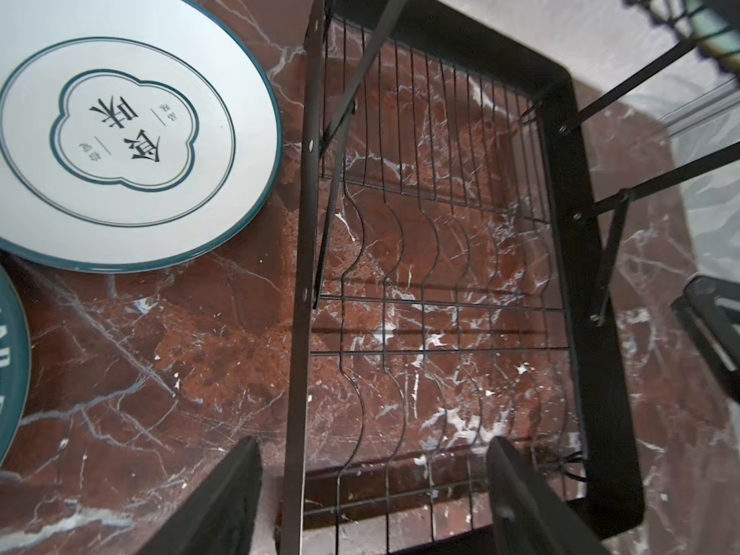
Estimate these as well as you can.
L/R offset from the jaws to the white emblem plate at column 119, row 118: 7 inches left
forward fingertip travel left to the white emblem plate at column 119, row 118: 8 inches
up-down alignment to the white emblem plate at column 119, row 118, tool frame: 3 inches up
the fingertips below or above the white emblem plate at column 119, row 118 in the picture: below
